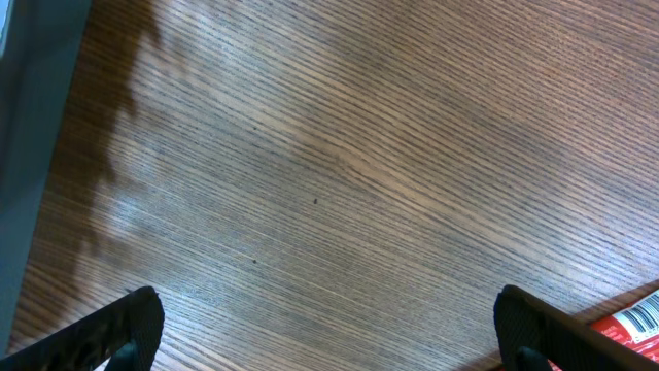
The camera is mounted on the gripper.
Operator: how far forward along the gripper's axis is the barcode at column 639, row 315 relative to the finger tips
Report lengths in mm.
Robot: 44 millimetres.
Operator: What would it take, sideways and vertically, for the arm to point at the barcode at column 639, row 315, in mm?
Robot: Right by 147 millimetres, then down by 52 millimetres.
